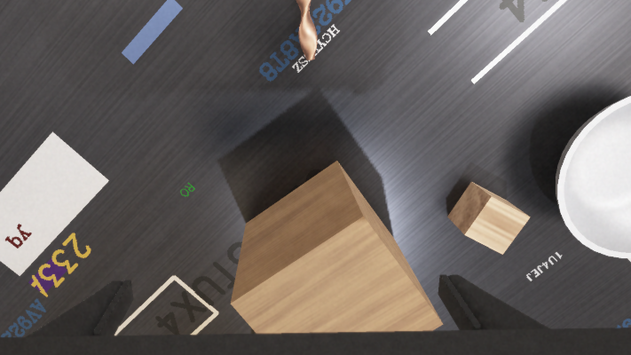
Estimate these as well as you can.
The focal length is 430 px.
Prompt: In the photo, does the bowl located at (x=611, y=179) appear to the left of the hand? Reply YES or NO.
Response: NO.

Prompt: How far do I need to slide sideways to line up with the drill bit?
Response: For the drill bit: 1.0 cm to the right.

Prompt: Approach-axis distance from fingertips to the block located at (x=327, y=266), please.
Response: 2.4 cm from the fingertips.

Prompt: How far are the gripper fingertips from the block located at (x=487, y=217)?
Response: 12.9 cm in a straight line.

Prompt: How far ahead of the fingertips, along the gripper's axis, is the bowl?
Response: Around 9.7 cm forward.

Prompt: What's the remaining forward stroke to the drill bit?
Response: 9.7 cm in the pointing direction.

